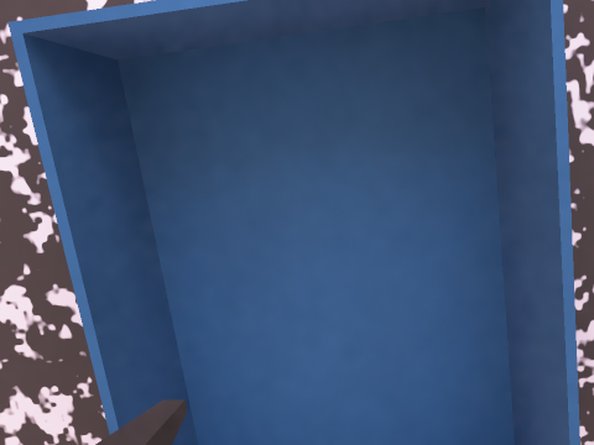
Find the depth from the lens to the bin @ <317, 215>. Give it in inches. approximately 8 inches
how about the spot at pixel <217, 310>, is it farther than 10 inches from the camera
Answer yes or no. no
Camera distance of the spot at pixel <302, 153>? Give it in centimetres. approximately 20 centimetres
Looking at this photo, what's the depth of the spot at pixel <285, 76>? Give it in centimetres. approximately 20 centimetres
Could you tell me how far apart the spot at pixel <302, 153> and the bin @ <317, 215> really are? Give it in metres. approximately 0.03 metres
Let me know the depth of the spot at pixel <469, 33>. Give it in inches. approximately 7 inches
